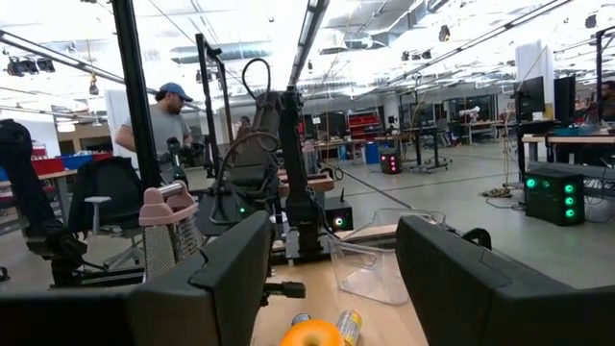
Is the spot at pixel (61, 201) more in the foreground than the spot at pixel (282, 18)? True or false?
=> True
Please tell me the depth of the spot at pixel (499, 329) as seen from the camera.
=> 0.06 m
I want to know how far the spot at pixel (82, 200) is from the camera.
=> 2.91 m
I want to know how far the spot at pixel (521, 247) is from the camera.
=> 2.60 m
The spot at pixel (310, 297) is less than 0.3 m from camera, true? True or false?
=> False
